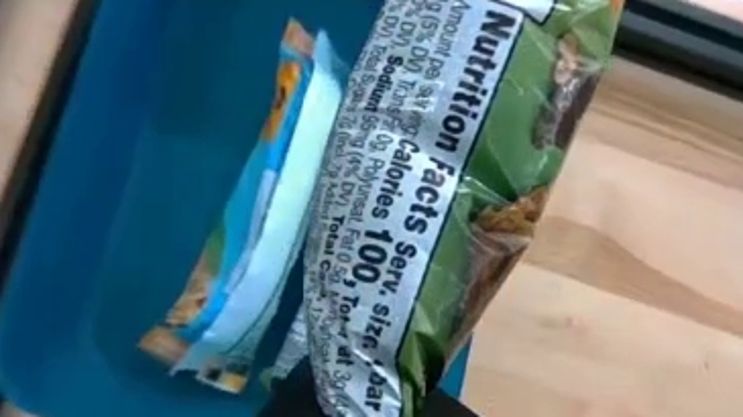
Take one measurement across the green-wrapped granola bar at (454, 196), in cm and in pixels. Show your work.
Physical size ≈ 2.8 cm
Opposite edges: (329, 141), (533, 231)
Size in the image = √((533 − 329)² + (231 − 141)²) = 223 px
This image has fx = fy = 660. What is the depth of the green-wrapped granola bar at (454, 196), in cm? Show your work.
Distance = focal length × physical size ÷ size in the image = 660 × 2.8 ÷ 223 = 8.3 cm
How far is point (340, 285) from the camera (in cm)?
7.9
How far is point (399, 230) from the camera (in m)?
0.076
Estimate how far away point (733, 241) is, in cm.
27.2
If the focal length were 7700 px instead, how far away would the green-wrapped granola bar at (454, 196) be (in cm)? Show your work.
Distance = focal length × physical size ÷ size in the image = 7700 × 2.8 ÷ 223 = 96.7 cm
